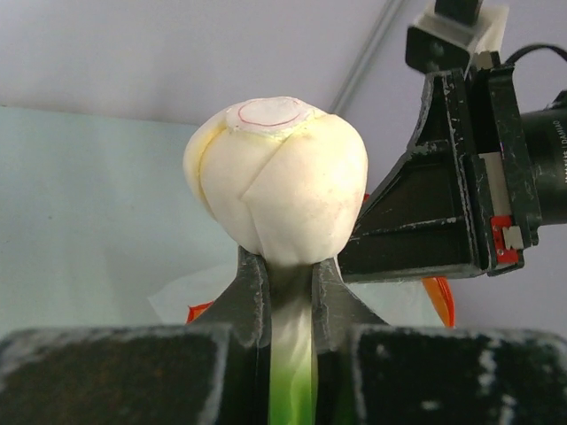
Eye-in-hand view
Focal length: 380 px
closest between point <129, 296> and point <540, 33> - Point <129, 296>.
point <89, 73> to point <452, 94> straight line - 64 centimeters.
point <266, 287> depth - 10 centimeters.
